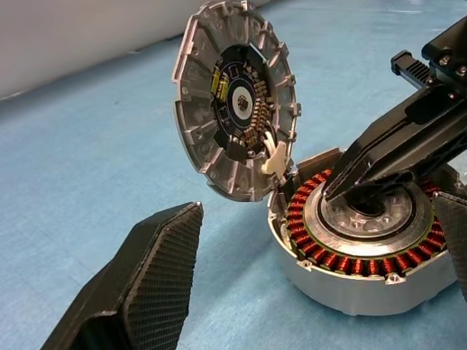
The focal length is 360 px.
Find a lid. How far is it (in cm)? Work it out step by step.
Location: (236, 106)
Endpoints: (225, 0), (247, 200)
Apparent size = √((247 - 225)² + (200 - 0)²) = 201 px
Actual size ≈ 8.7 cm
Distance from the camera = focal length × actual size / apparent size = 360 × 8.7 / 201 = 15.6 cm
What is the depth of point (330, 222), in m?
0.166
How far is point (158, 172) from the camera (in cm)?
27.2
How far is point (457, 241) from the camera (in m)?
0.092
